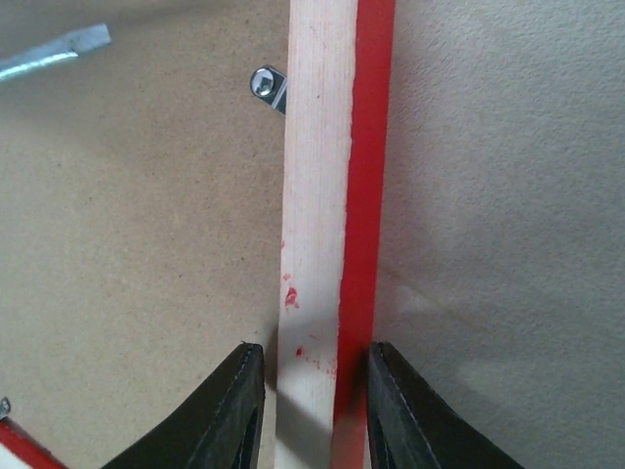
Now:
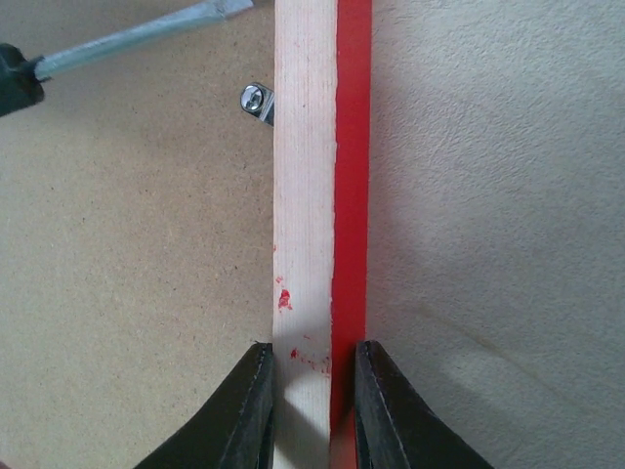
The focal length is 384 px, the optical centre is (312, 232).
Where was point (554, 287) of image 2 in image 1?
[449, 217]
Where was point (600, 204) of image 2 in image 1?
[486, 136]
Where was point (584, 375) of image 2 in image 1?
[474, 296]
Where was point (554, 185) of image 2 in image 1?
[448, 120]
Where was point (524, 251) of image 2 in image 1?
[424, 185]
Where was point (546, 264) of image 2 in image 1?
[443, 195]
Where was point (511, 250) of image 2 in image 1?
[413, 185]
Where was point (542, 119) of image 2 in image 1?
[438, 59]
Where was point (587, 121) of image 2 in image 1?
[476, 58]
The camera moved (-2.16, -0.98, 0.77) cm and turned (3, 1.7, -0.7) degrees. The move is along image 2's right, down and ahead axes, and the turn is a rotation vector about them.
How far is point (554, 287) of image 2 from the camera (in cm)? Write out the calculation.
Same point in image 1: (449, 217)
Lens distortion: small
With the camera's turn undone = (449, 217) rotated by (-3, -1.7, 0.7) degrees = (436, 239)
Disparity in x = 436 - 554 = -118 px
Pixels from centre = 436 - 312 = 124 px
Depth = (focal length * move right - pixels from centre * move ahead) / disparity = (384 * (-2.16) - 124 * 0.77) / (-118) = (-829.44 - 95.48) / (-118) = -924.92 / (-118) = 7.8 cm
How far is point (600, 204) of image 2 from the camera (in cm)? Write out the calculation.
Same point in image 1: (486, 136)
Lens distortion: small
With the camera's turn undone = (486, 136) rotated by (-3, -1.7, 0.7) degrees = (472, 160)
Disparity in x = 472 - 600 = -128 px
Pixels from centre = 472 - 312 = 160 px
Depth = (focal length * move right - pixels from centre * move ahead) / disparity = (384 * (-2.16) - 160 * 0.77) / (-128) = (-829.44 - 123.2) / (-128) = -952.64 / (-128) = 7.4 cm
